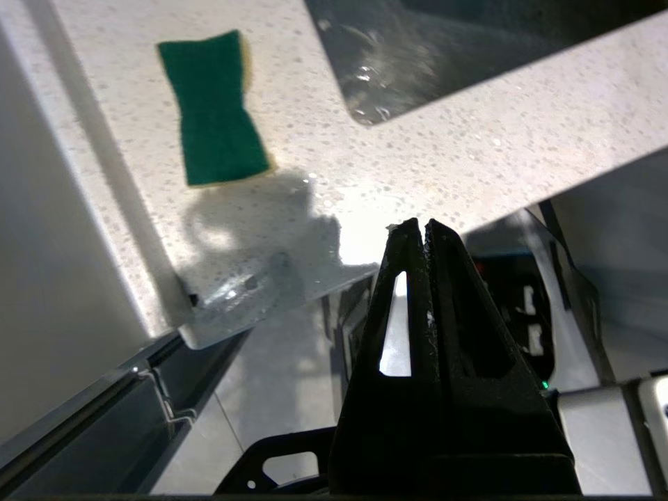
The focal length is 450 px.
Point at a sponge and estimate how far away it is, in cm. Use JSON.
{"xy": [225, 157], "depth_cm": 31.2}
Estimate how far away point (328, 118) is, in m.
0.321
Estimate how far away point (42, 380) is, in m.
0.168
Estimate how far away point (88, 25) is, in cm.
29.5
